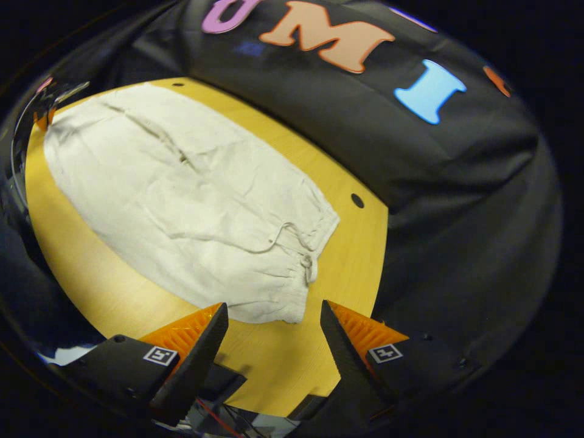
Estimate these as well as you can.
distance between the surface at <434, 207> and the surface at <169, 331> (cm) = 85.2
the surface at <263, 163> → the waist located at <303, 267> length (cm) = 26.5
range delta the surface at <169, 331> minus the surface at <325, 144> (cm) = -57.4
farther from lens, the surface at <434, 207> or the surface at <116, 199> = surface at <434, 207>
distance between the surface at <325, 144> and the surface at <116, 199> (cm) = 65.2
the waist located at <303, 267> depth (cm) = 29.5
